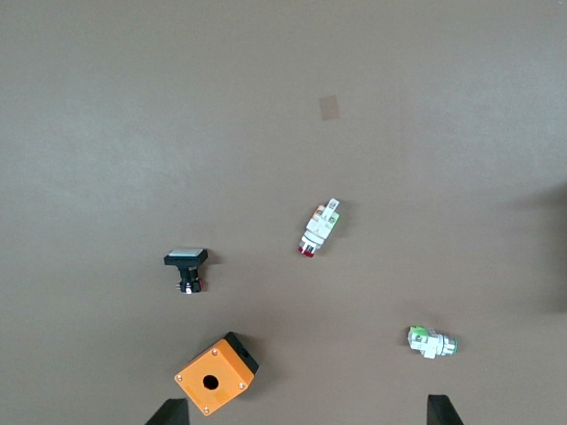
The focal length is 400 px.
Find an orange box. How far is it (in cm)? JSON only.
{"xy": [223, 371], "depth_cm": 53.3}
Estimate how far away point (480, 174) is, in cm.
53.2
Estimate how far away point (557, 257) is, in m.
0.545
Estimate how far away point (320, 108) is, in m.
0.530
